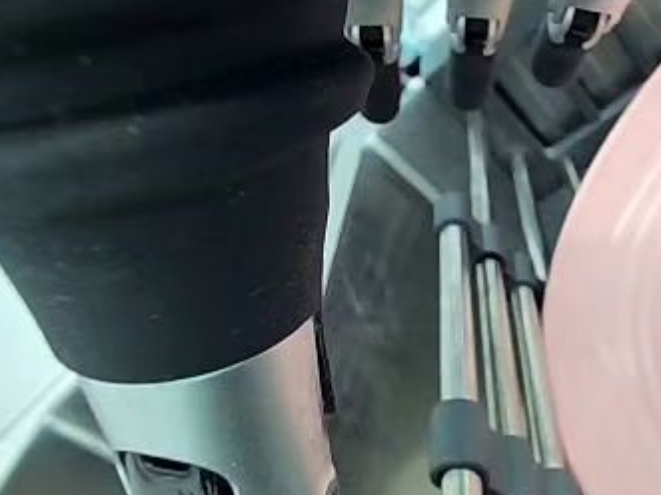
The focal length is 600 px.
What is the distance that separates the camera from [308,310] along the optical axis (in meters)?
0.077

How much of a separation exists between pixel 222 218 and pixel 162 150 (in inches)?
0.42

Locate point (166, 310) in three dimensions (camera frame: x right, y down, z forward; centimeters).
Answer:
(-1.7, 0.7, 6.8)

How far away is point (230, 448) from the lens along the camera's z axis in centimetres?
7.7

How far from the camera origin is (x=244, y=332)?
7.2 cm

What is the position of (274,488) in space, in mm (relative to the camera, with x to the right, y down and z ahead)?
(-7, 31, 81)

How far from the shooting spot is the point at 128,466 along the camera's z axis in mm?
81

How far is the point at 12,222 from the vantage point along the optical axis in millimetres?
63

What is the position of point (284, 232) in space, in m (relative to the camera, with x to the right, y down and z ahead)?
(-0.005, -0.002, 0.068)

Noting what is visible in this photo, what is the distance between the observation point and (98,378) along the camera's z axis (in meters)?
0.076

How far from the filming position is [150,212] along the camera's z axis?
2.43 inches

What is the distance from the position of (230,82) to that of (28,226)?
0.025 metres

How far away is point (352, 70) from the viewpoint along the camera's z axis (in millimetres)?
61

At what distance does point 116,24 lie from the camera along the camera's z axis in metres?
0.050

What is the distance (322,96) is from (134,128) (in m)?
0.017
